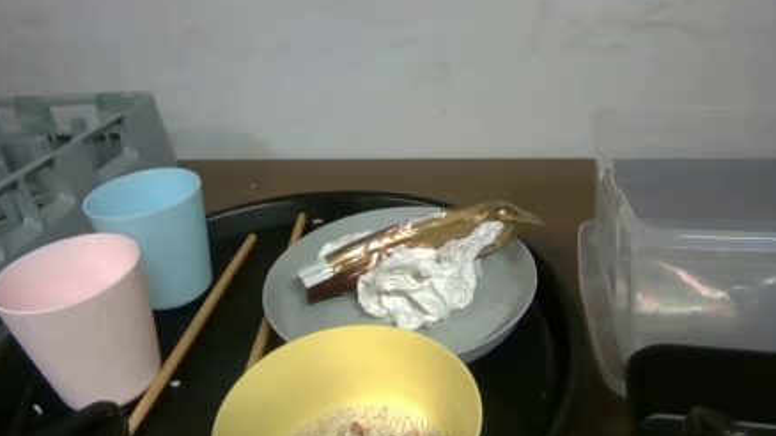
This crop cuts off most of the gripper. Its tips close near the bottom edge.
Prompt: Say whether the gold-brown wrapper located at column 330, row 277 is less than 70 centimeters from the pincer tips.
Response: Yes.

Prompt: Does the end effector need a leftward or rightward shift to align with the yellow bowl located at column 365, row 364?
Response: left

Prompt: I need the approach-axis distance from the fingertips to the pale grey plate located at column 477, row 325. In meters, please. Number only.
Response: 0.240

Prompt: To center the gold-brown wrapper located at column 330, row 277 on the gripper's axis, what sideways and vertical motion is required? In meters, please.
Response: left by 0.049, down by 0.126

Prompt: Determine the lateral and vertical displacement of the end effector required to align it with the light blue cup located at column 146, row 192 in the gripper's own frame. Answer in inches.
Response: left by 7.4, down by 3.3

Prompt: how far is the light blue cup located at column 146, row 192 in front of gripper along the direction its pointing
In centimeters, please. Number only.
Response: 32.2

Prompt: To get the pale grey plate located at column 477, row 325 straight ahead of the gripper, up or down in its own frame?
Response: down

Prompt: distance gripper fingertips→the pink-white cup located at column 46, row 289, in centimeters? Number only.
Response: 31.6

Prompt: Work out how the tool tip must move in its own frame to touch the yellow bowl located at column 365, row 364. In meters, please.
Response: left by 0.019, down by 0.124, forward by 0.176

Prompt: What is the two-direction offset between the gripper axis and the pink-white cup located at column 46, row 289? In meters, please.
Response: left by 0.207, down by 0.103

